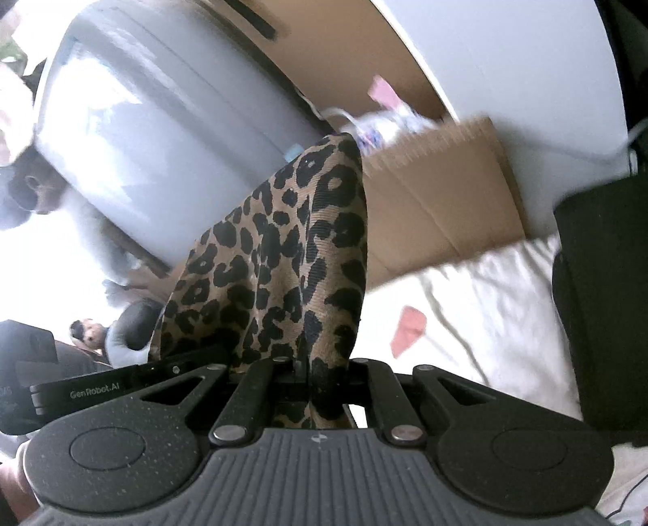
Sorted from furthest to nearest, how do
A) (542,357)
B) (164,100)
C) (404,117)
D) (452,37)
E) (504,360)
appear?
1. (164,100)
2. (404,117)
3. (504,360)
4. (542,357)
5. (452,37)

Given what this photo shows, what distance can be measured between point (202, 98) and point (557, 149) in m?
0.53

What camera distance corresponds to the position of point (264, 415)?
64 mm

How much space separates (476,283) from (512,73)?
254 mm

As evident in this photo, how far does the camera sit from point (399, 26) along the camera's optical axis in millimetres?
211

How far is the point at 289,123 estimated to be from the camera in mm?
571

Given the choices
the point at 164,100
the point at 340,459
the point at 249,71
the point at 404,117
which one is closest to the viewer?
the point at 340,459

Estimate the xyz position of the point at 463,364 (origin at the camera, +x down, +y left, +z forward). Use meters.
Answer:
(0.104, -0.163, 0.306)

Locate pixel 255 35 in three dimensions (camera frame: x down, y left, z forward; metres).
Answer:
(-0.487, 0.133, 0.464)

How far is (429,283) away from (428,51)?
300mm

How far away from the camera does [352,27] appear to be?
1.407ft

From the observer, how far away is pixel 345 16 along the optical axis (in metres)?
0.41

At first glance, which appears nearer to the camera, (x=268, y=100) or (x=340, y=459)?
(x=340, y=459)

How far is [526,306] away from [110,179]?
0.77 m

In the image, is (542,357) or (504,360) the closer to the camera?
(542,357)

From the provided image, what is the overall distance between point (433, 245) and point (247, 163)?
0.33m

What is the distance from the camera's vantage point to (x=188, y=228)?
595 millimetres

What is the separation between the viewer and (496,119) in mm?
252

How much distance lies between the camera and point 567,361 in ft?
0.72

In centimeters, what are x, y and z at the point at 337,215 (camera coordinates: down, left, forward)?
(-1.9, -0.6, 9.9)

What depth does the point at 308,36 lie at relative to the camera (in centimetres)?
45.3

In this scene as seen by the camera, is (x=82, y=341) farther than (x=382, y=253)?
Yes

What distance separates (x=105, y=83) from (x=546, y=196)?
69.8 centimetres
